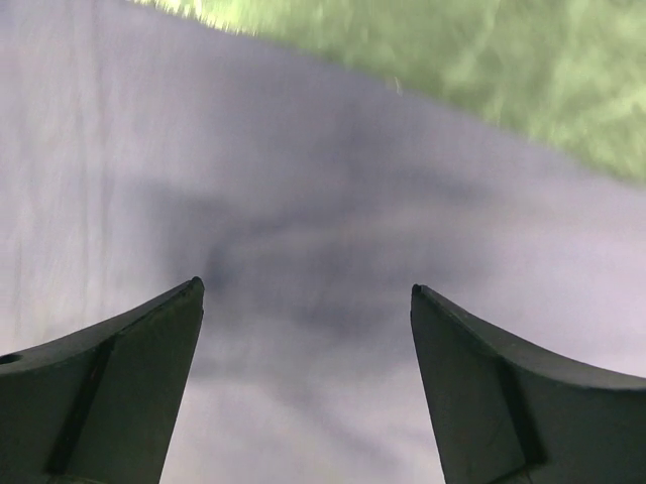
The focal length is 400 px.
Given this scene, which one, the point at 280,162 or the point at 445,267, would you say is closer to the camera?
the point at 280,162

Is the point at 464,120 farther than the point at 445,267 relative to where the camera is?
No

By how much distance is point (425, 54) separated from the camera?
0.142 meters

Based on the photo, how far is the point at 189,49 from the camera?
0.434 feet

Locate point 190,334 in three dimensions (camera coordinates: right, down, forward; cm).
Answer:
(-4.5, 3.1, 13.6)

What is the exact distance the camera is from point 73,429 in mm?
73

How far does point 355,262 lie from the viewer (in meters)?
0.172

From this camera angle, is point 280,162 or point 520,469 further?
point 280,162

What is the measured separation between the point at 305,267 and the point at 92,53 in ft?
0.355

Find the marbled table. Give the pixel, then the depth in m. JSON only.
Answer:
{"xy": [485, 71], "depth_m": 0.147}

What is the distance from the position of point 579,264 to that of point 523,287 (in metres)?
0.029

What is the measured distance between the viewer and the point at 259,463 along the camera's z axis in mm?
212

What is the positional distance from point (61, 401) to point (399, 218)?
0.131 meters

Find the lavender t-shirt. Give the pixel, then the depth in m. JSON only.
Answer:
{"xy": [303, 202], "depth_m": 0.158}

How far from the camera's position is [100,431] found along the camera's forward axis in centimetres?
8.2

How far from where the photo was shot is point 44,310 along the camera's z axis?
6.40 inches

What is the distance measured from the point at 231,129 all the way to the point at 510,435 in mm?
125

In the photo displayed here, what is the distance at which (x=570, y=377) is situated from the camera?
2.56 inches

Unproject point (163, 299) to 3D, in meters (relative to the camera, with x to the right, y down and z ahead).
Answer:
(-0.049, 0.017, 0.121)
